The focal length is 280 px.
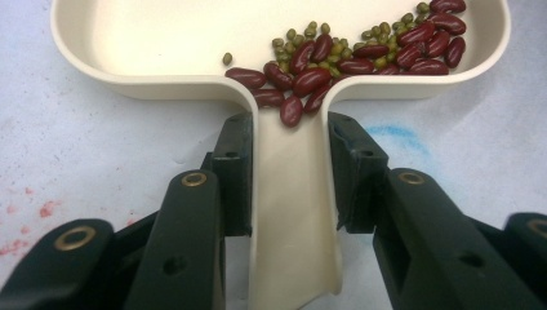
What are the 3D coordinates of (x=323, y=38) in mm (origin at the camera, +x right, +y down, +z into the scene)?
(20, -45, 107)

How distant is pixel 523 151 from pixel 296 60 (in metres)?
0.101

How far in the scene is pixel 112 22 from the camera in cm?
11.3

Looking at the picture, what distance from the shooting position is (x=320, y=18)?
0.120m

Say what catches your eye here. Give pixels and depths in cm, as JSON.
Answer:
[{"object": "beans", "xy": [334, 54], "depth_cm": 10.7}, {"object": "dustpan", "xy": [290, 246], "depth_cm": 9.0}]

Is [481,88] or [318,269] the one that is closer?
[318,269]

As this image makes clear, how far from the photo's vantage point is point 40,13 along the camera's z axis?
126mm

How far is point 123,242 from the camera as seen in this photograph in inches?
1.87

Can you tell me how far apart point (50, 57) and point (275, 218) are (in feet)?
0.390

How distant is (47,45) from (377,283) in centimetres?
16.7

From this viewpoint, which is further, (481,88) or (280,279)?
(481,88)

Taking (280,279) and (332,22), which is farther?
(332,22)

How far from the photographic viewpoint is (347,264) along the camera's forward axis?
0.331 ft

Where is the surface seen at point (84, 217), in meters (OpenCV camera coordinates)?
(-0.070, 0.023, 0.103)

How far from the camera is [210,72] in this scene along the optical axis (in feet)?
0.360

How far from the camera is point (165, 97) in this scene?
3.91 inches

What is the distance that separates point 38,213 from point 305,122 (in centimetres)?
10.5

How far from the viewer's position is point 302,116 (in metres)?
0.103
